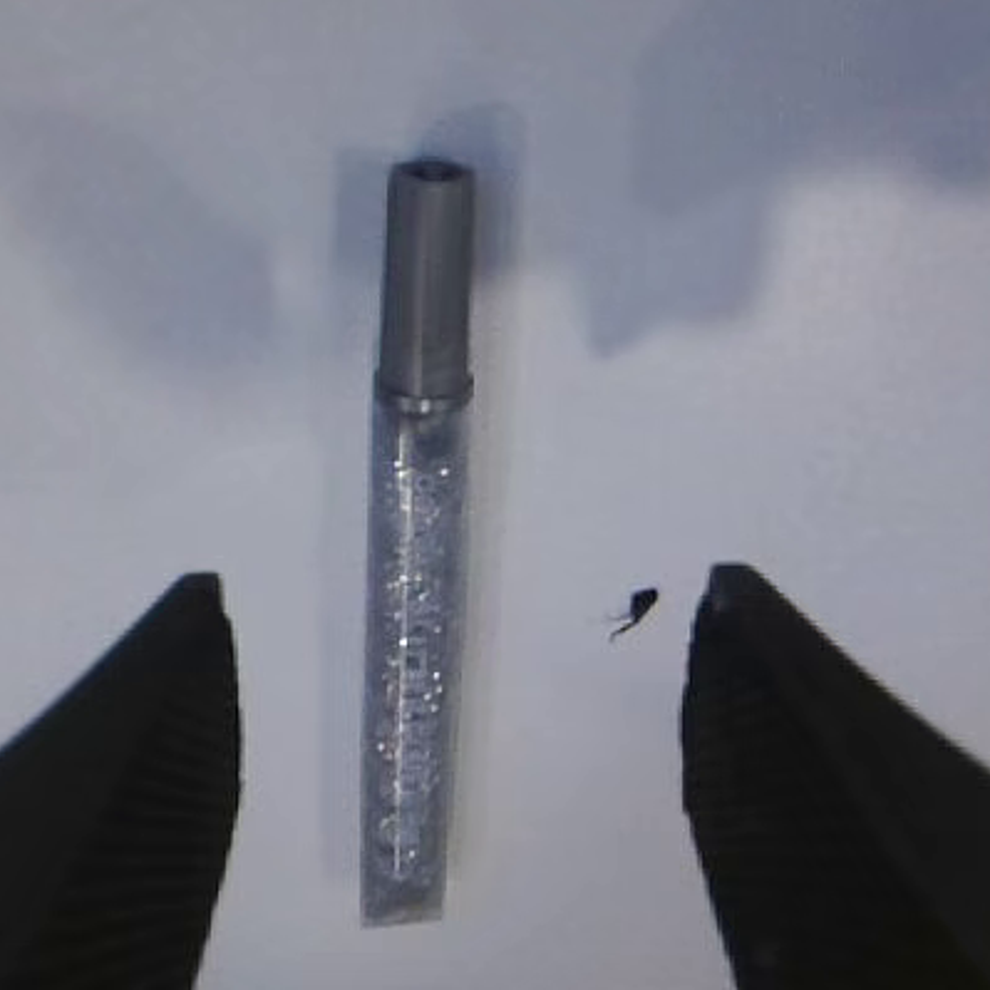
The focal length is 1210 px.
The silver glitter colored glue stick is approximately 1.4 cm in width.
